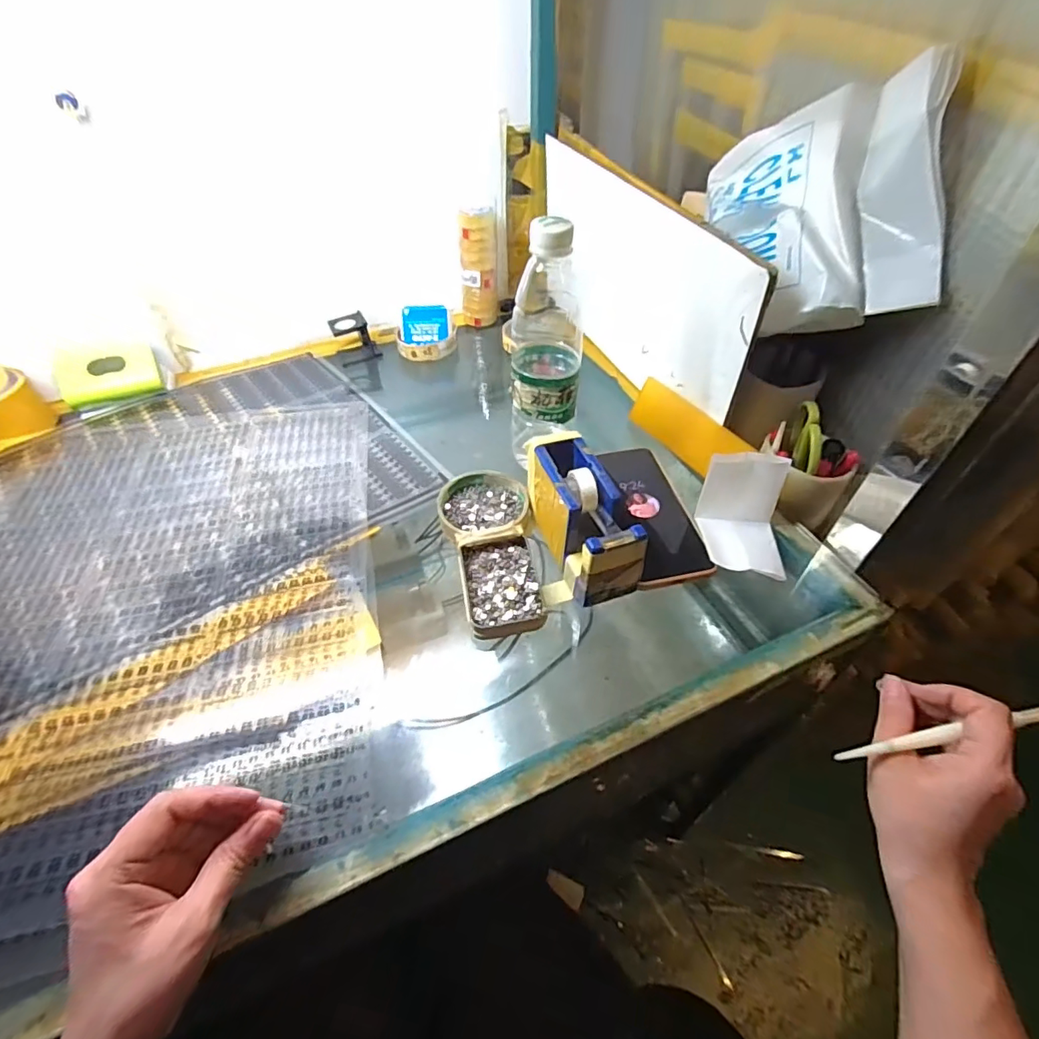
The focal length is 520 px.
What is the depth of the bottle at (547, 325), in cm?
46.7
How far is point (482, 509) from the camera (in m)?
0.473
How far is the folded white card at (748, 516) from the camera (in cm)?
44.3
